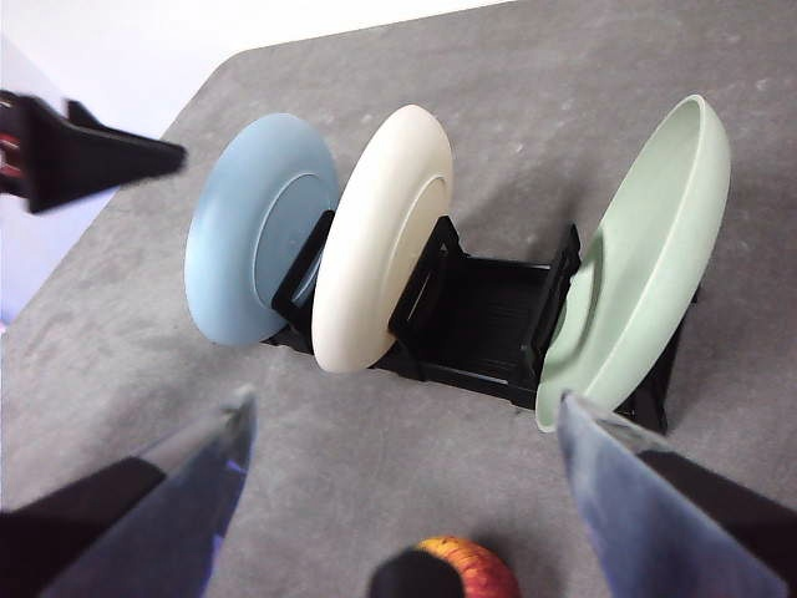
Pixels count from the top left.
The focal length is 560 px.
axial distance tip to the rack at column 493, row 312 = 30.5 cm
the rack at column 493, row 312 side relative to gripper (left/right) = right
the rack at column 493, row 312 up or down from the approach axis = down
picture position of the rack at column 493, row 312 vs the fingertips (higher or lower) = higher
